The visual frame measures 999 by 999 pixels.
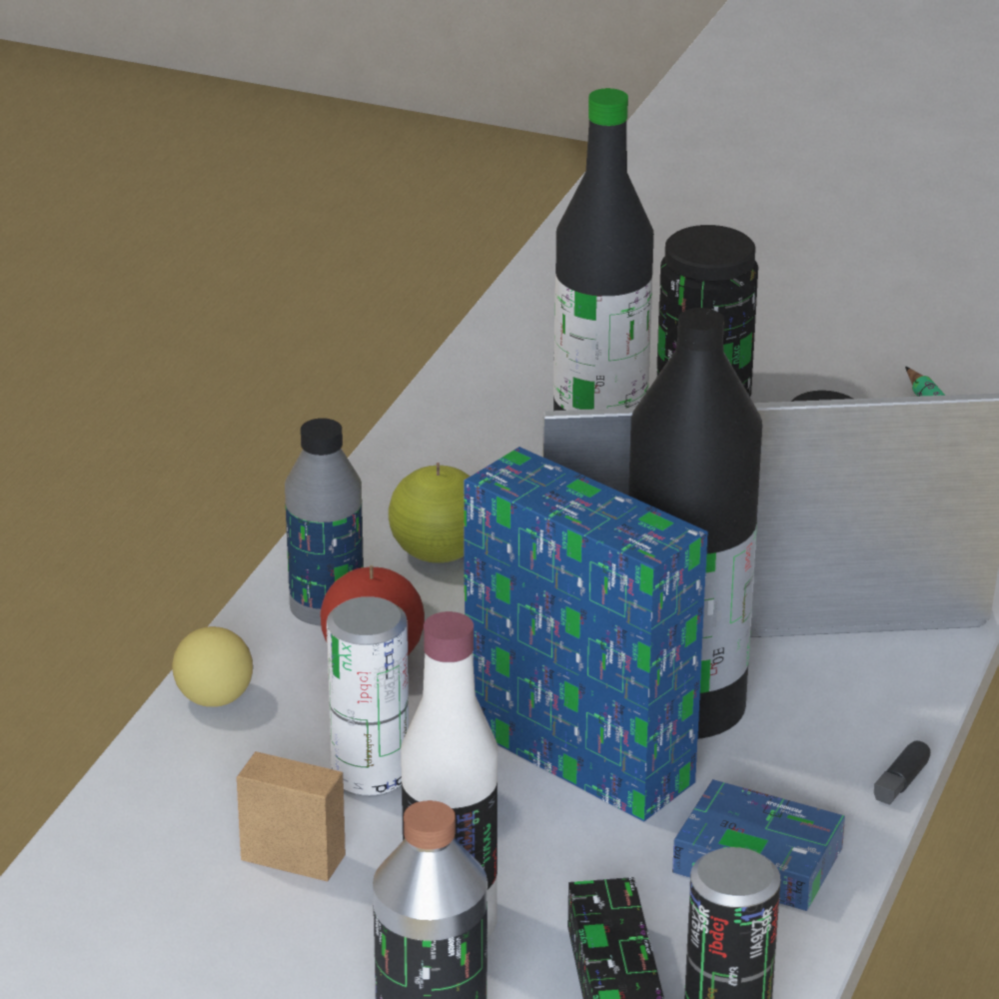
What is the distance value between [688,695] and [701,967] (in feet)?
0.868

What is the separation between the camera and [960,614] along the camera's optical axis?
2233 mm

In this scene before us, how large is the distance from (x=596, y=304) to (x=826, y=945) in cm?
61.5

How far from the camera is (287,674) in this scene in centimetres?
219.2

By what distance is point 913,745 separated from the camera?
2095 mm

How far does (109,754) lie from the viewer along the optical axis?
6.929ft

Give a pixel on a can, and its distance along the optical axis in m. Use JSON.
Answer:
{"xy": [368, 693], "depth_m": 2.021}

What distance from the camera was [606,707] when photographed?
2027 millimetres

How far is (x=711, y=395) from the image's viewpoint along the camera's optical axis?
2001 millimetres

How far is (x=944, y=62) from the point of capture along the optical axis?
3079 millimetres

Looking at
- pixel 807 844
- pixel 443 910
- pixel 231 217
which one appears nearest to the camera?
pixel 443 910

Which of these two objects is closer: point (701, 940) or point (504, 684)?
point (701, 940)

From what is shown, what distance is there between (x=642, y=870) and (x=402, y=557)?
0.406 meters

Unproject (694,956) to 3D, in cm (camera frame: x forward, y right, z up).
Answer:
(181.8, 11.6, -27.2)

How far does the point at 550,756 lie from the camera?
208.7 centimetres

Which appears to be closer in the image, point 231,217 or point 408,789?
point 408,789

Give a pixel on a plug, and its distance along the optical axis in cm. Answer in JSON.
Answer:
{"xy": [902, 771], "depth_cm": 207.1}

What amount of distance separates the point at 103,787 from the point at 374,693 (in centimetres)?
20.7

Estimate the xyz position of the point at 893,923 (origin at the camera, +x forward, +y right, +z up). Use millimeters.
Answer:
(3177, 410, -441)
